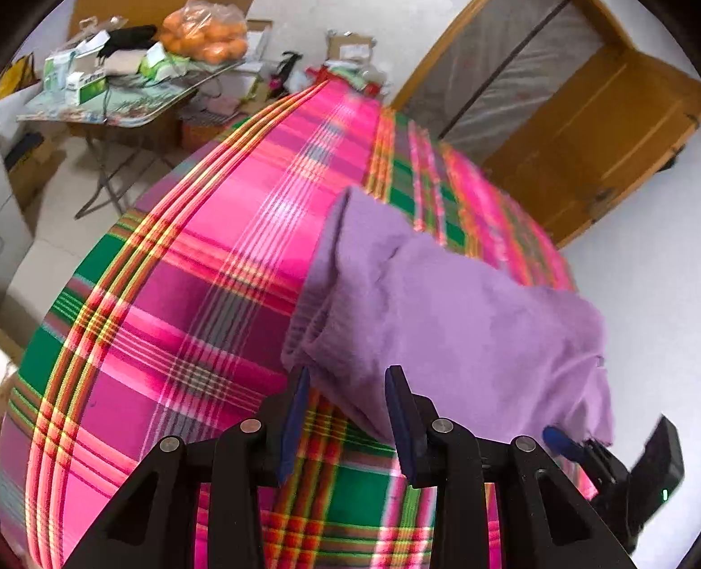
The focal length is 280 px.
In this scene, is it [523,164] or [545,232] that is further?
[523,164]

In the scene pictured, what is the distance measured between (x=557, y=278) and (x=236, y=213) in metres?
0.60

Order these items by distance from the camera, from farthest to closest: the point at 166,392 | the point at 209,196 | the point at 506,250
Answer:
the point at 506,250, the point at 209,196, the point at 166,392

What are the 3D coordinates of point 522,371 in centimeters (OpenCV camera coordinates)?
(16.0, 7.8, 21.1)

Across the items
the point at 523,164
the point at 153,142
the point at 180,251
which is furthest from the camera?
the point at 523,164

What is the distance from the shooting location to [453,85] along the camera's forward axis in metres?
1.32

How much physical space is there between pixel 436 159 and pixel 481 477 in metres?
0.47

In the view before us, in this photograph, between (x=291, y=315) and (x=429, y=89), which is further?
(x=429, y=89)

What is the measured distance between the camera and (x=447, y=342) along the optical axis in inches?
7.46

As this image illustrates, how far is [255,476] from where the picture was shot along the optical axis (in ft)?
0.19

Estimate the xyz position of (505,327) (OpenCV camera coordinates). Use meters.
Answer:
(0.147, 0.039, 0.231)

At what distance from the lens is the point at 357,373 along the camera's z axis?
131 millimetres

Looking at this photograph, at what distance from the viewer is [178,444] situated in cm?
5.8

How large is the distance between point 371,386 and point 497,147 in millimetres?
2093

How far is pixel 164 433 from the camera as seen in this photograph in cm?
9.7

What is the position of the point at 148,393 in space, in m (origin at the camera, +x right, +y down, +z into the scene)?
(-0.102, 0.053, 0.103)

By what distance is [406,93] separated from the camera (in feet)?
3.96

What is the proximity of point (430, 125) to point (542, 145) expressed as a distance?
75.6 centimetres

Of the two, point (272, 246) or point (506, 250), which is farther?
point (506, 250)

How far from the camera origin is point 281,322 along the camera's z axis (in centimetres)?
16.0

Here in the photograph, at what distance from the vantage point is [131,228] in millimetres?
139

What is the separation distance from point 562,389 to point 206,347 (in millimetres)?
332
